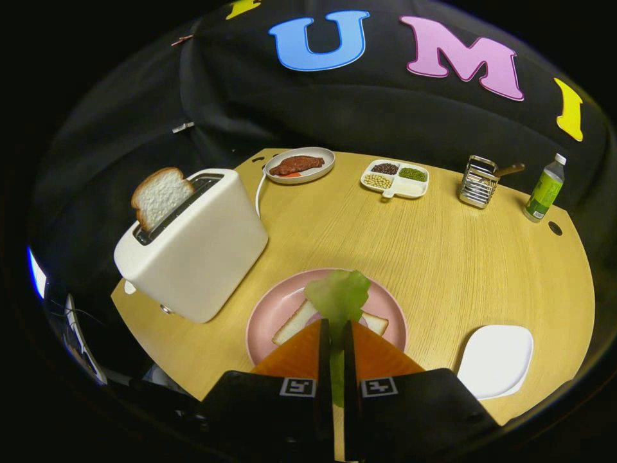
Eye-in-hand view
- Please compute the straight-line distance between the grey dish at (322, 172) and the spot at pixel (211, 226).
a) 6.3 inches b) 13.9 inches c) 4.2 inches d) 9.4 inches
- b) 13.9 inches
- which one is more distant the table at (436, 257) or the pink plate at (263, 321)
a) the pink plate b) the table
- b) the table
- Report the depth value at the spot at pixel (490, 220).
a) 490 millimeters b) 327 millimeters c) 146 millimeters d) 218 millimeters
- b) 327 millimeters
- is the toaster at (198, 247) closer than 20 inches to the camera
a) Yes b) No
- a) Yes
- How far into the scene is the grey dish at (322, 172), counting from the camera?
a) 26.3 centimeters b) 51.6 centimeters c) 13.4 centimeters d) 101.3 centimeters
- b) 51.6 centimeters
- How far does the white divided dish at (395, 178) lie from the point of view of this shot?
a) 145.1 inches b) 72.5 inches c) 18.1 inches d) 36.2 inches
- c) 18.1 inches
